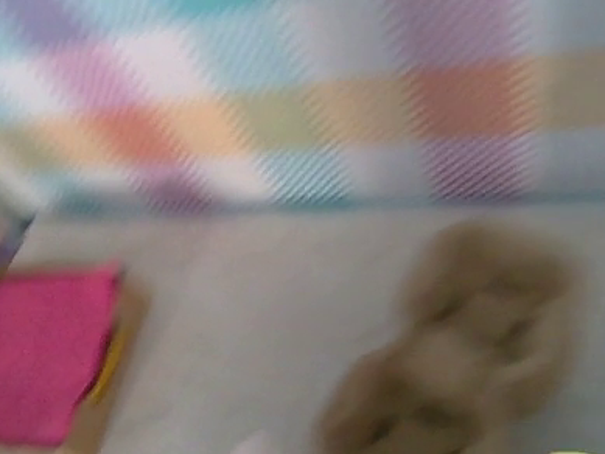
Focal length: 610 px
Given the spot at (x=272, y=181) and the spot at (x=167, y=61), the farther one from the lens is the spot at (x=272, y=181).
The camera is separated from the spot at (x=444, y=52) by 51 centimeters.
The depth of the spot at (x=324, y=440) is 40 centimeters.
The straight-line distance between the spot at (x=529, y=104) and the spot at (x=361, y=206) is 22 centimeters.
